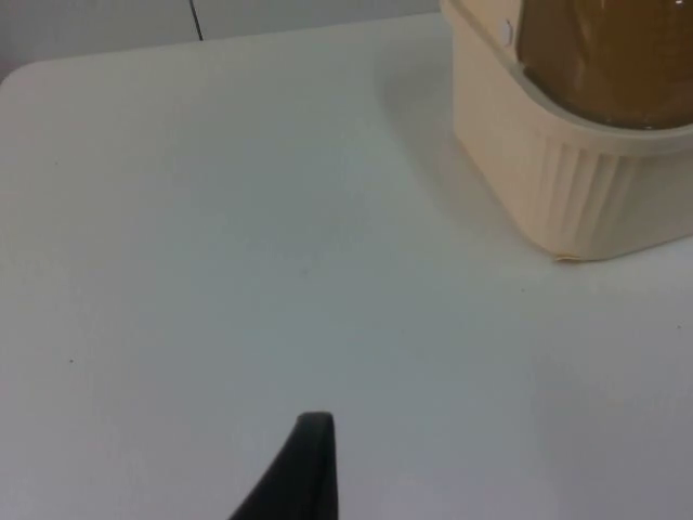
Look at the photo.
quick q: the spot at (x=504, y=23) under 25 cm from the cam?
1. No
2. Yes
1

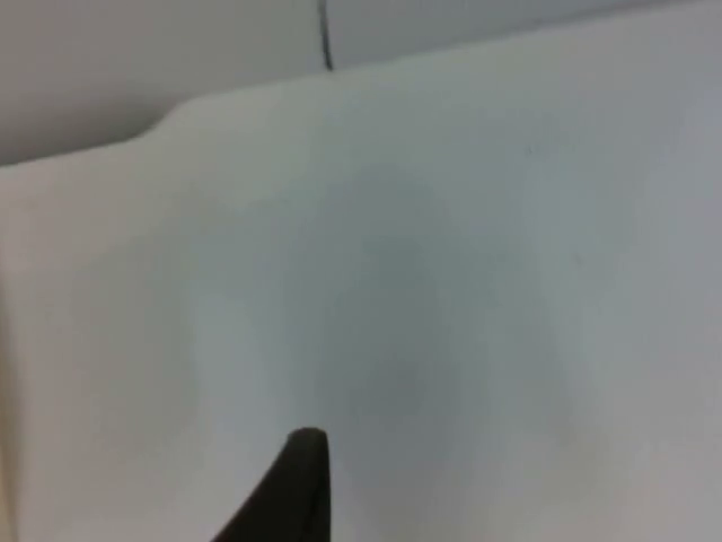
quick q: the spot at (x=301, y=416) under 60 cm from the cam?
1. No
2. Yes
2

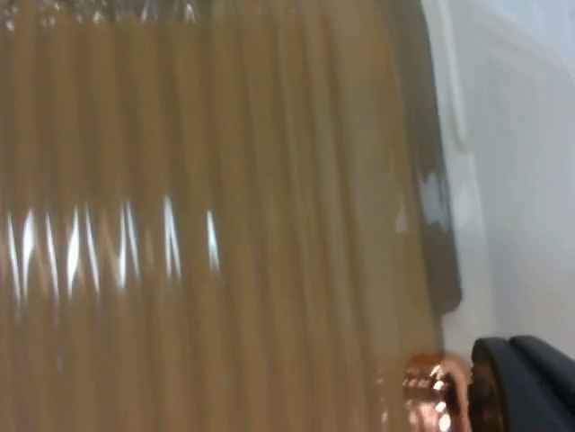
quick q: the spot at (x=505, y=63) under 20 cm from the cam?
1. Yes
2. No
2

